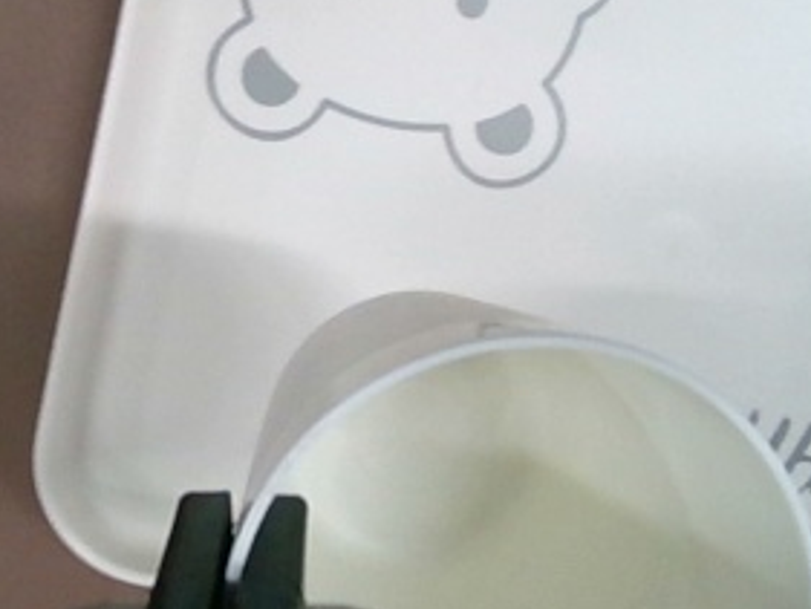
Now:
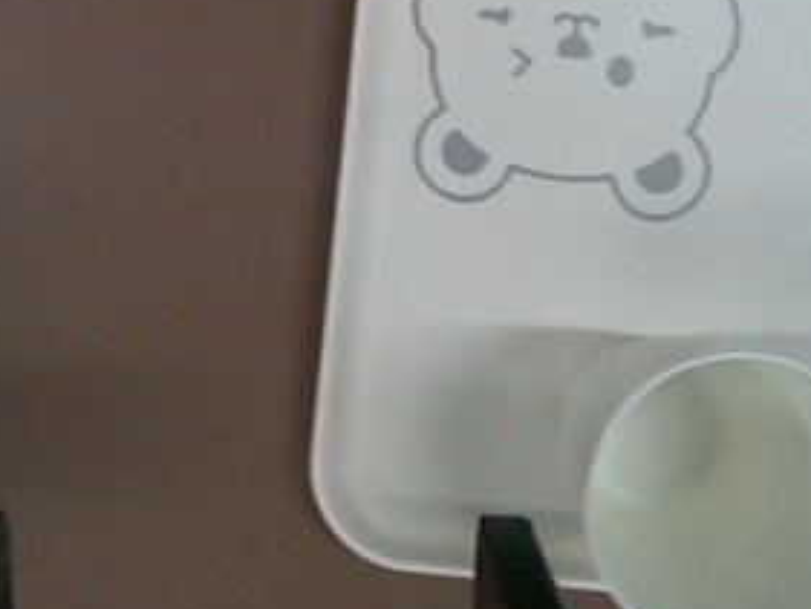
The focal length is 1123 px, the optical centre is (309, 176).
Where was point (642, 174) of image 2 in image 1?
[483, 129]
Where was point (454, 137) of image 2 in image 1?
[259, 57]
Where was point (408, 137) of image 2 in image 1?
[201, 50]
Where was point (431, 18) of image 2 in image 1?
out of view
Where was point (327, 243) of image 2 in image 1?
[85, 173]
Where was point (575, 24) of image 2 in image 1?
out of view
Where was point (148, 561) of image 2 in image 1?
out of view
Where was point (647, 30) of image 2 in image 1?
out of view
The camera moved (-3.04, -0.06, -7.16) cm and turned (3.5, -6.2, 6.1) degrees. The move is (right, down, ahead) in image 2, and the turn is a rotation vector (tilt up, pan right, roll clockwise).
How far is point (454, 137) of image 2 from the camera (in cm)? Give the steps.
In image 1: (259, 57)
Lens distortion: small
Corrected for the turn = (259, 57) rotated by (-3.5, 6.2, -6.1) degrees = (372, 125)
Disparity in x = 372 - 454 = -82 px
Pixels from centre = 372 - 309 = 63 px
Depth = (focal length * move right - pixels from centre * move ahead) / disparity = (1123 * (-3.04) - 63 * (-7.16)) / (-82) = (-3413.92 - (-451.08)) / (-82) = -2962.84 / (-82) = 36.1 cm
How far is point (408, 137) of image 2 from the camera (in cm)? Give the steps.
In image 1: (201, 50)
Lens distortion: small
Corrected for the turn = (201, 50) rotated by (-3.5, 6.2, -6.1) degrees = (314, 125)
Disparity in x = 314 - 408 = -94 px
Pixels from centre = 314 - 309 = 5 px
Depth = (focal length * move right - pixels from centre * move ahead) / disparity = (1123 * (-3.04) - 5 * (-7.16)) / (-94) = (-3413.92 - (-35.8)) / (-94) = -3378.12 / (-94) = 35.9 cm
